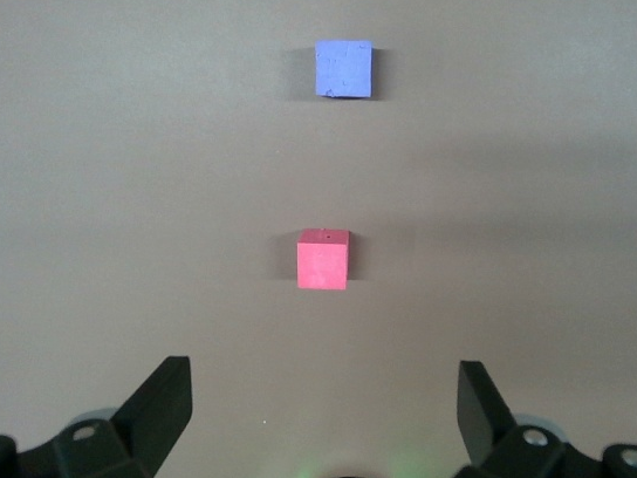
How far to the side of the end effector does the pinkish-red block at (322, 247) lie? -> Left 0.028m.
From fingertips to the purple block at (343, 60), what's the distance? -> Approximately 0.403m.
How far forward, along the gripper's axis, is the pinkish-red block at (322, 247) from the tips of the jaws? -> Approximately 0.384m.
